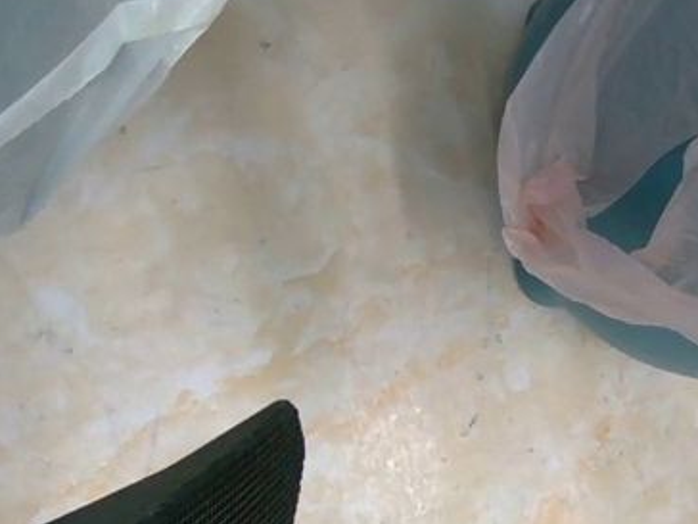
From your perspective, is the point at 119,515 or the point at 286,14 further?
the point at 286,14

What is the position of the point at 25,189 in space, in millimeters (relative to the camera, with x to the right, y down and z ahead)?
(-80, -18, 232)

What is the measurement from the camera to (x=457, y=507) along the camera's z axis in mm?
355

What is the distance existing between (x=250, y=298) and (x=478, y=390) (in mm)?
107

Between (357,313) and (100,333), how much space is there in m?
0.096

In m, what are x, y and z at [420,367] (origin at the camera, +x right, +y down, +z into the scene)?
(0.031, 0.045, 0.354)

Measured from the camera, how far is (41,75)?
20.6 cm

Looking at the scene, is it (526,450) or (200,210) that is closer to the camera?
(200,210)

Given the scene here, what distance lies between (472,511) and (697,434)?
13.6 cm

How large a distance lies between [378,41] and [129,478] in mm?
198

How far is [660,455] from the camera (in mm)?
394

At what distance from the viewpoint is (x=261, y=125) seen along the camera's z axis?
0.339 m

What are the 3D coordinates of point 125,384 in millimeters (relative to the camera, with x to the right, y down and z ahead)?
(-78, 44, 315)

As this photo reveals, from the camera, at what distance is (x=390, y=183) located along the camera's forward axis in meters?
0.355

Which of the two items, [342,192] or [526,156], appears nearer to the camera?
[526,156]

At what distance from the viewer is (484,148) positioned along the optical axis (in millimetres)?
372

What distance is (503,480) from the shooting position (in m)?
0.363

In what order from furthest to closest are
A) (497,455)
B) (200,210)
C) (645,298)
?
1. (497,455)
2. (200,210)
3. (645,298)

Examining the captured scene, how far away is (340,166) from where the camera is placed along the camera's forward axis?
34.9cm

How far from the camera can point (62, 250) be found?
0.312 metres

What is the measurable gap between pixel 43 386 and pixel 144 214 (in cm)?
6.9

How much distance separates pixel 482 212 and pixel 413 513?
135 mm

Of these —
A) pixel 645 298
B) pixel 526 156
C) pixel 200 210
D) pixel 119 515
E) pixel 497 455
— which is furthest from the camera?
pixel 497 455
